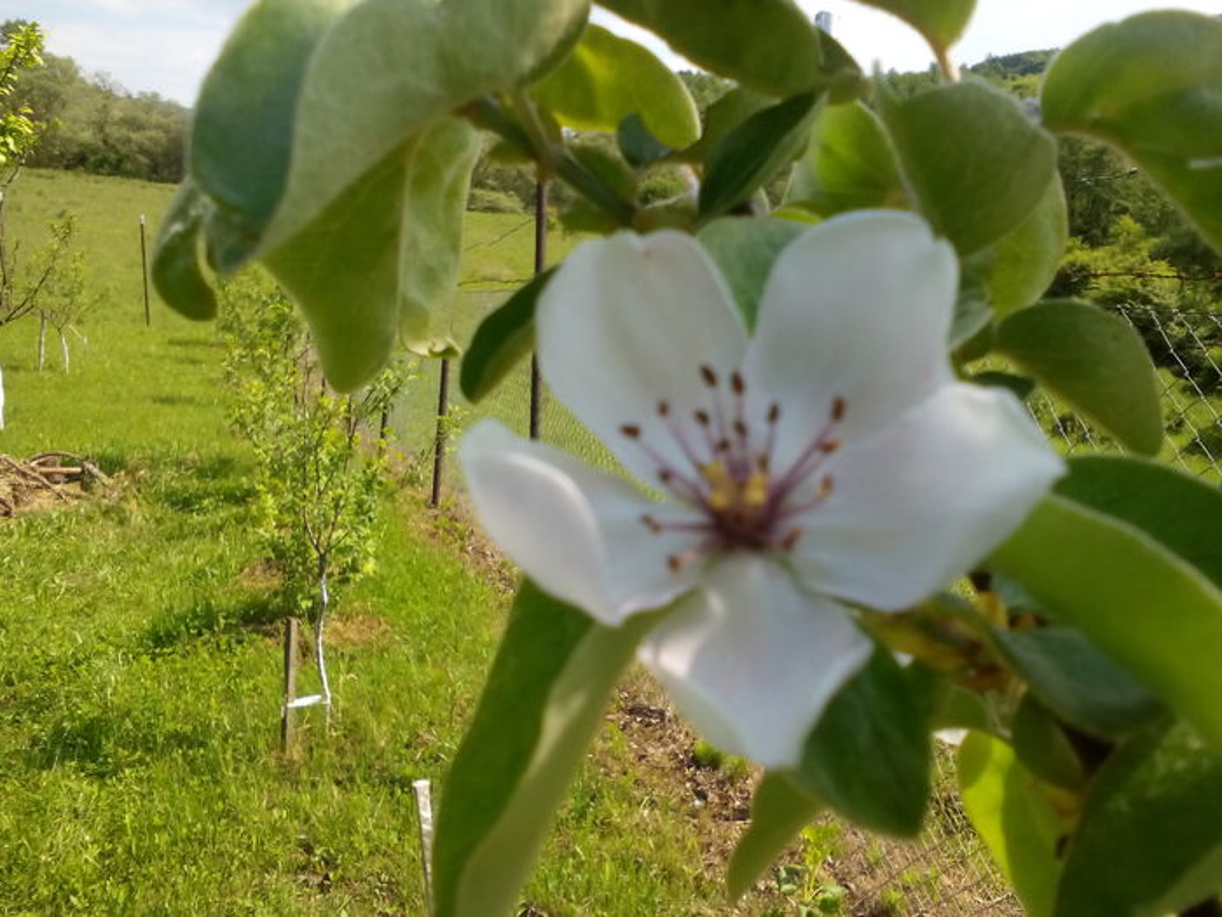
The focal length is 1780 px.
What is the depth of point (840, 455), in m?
0.161
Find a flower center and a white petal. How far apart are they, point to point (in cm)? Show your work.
Flower center: pixel (737, 472), depth: about 16.8 cm
White petal: pixel (924, 498), depth: about 14.9 cm
Difference in the image plane: about 1.4 cm
Depth difference = 16.8 - 14.9 = 1.9 cm
Total distance = sqrt(difference in the image plane^2 + depth difference^2) = sqrt(1.4^2 + 1.9^2) = 2.4 cm
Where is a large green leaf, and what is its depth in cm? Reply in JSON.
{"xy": [381, 252], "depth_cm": 18.5}
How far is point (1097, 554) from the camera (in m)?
0.141
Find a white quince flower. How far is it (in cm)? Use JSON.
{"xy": [760, 463], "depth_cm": 16.8}
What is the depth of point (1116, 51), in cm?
18.8
